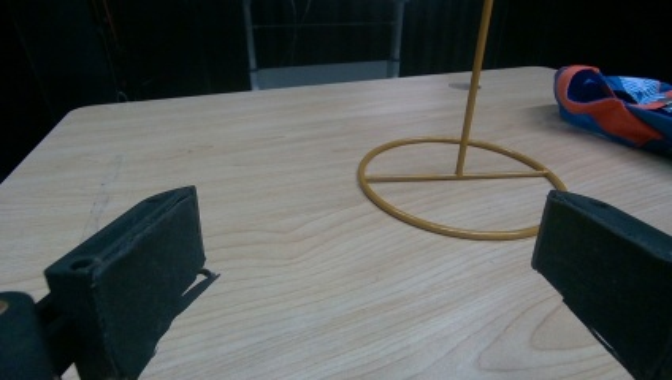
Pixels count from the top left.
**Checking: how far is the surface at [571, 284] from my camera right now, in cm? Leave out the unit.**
7.9

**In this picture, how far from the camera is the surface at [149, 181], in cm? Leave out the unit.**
27.9

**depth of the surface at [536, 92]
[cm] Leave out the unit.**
51.3

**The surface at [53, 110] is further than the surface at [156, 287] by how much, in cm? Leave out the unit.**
106.2

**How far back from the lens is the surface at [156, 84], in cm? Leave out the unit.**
174.2

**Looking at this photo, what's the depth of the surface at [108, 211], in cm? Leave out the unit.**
24.1

